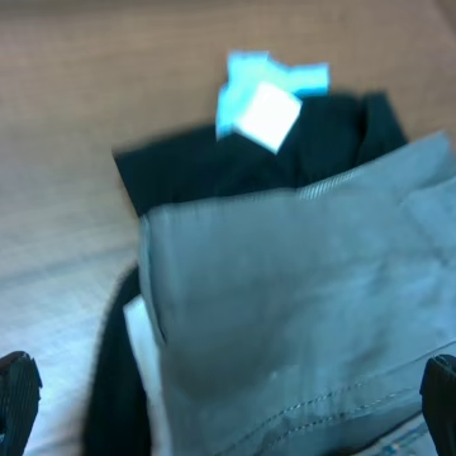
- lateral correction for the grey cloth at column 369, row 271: right: 5.9 cm
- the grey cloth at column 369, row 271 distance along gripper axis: 7.9 cm
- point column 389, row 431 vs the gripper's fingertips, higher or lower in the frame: lower
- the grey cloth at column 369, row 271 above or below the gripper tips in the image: above
